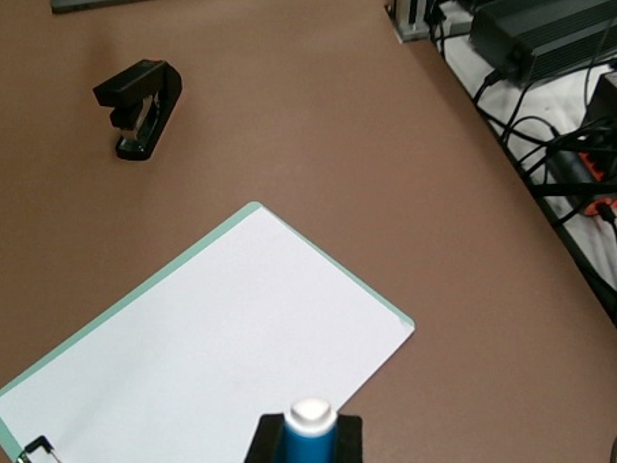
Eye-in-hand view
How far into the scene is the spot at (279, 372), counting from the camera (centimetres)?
Roughly 44.8 centimetres
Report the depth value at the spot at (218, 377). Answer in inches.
Roughly 17.7 inches
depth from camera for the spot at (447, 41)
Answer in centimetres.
Roughly 74.5 centimetres
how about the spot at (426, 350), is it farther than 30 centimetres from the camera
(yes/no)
Yes
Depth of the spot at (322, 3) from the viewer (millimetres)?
Roughly 806 millimetres
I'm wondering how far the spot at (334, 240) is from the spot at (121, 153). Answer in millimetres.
Roughly 269 millimetres
